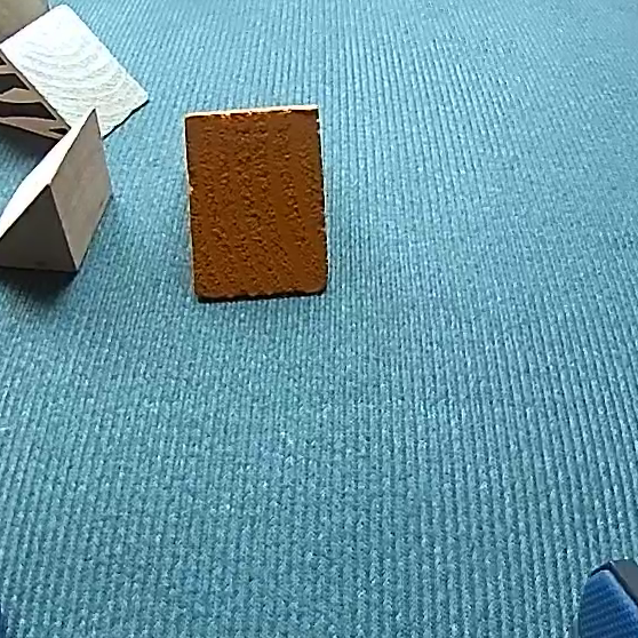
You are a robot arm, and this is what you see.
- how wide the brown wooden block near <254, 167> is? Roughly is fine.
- About 3 centimetres
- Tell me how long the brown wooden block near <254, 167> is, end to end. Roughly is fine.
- About 4 centimetres
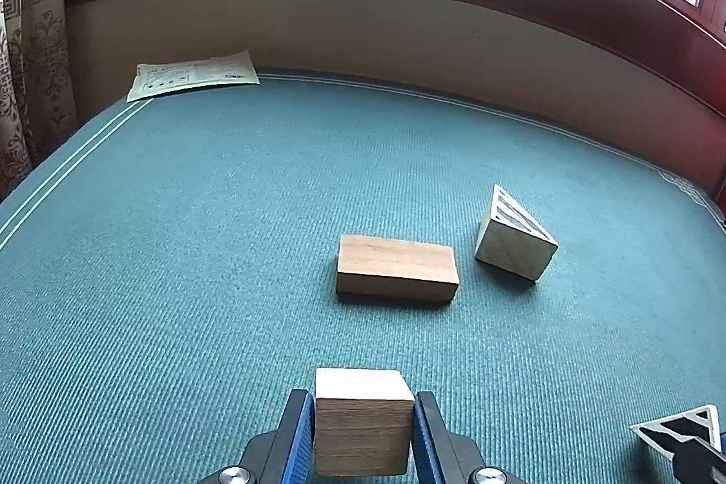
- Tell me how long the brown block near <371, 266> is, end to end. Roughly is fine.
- About 6 centimetres
